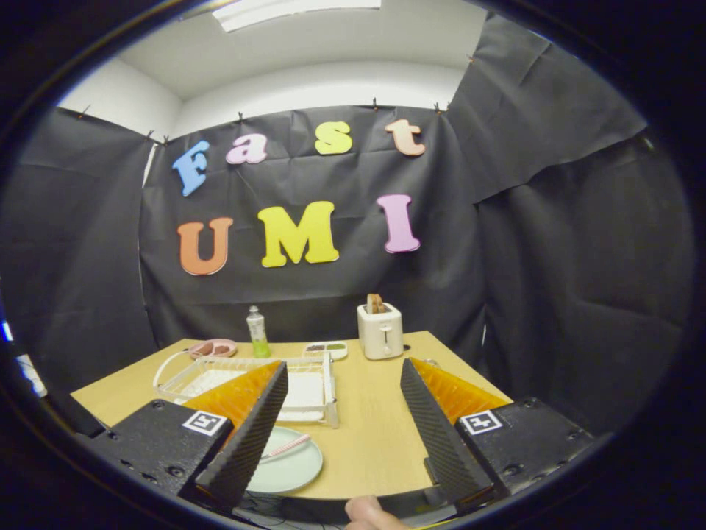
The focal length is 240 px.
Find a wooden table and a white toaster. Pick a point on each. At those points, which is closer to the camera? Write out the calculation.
Wooden table: pixel (377, 434), depth ≈ 33.0 cm
White toaster: pixel (381, 330), depth ≈ 71.6 cm
Comparison: 33.0 < 71.6
Closer: wooden table
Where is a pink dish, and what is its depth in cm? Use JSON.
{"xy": [213, 348], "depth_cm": 82.7}
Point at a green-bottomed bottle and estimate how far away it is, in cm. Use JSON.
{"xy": [258, 332], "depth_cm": 77.3}
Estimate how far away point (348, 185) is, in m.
1.068
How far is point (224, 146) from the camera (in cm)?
100.5
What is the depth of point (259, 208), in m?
1.030
